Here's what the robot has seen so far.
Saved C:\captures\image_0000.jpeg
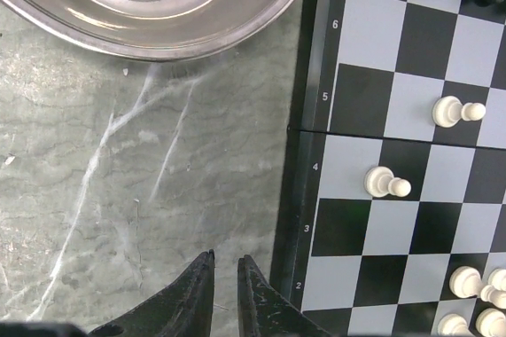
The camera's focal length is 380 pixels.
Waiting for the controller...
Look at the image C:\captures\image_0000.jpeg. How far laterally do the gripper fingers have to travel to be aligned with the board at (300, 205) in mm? 36mm right
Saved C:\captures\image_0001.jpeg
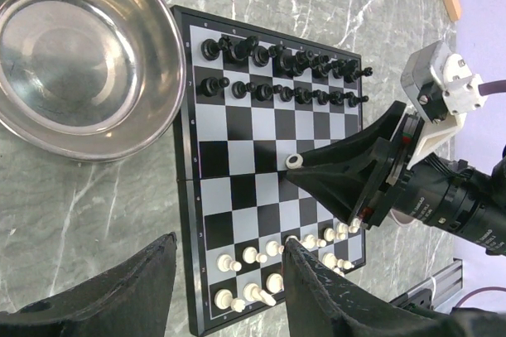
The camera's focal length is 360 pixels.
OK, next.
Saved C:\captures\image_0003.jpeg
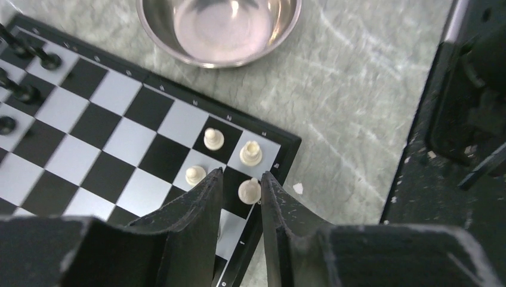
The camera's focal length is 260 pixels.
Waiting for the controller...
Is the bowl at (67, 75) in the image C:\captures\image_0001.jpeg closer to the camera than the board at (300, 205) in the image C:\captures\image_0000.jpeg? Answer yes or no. No
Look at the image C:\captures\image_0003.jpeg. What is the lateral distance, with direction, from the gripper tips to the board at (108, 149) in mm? 109mm left
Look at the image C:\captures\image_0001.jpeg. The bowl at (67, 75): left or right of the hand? Left
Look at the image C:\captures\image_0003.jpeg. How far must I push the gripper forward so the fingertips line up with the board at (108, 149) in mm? About 44mm
